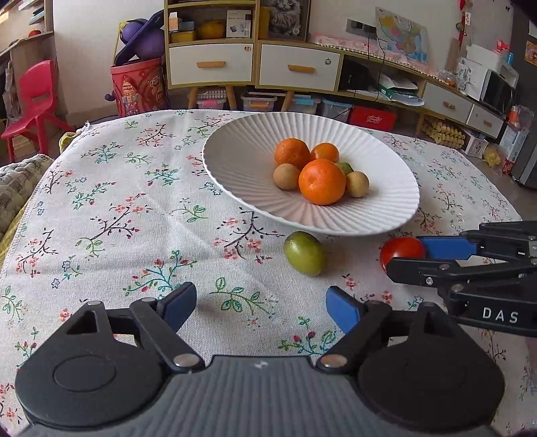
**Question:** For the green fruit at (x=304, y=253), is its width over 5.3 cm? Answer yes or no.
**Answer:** no

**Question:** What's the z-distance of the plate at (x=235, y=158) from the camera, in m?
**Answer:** I'd estimate 0.235 m.

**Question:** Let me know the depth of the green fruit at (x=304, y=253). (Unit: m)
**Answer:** Close to 0.171 m.

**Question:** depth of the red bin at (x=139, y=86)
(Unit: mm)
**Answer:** Somewhere near 898 mm.

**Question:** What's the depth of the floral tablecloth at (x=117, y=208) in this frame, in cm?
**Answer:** About 20.9 cm from the camera.

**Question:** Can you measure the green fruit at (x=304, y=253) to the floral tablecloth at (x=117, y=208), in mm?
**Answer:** approx 174 mm

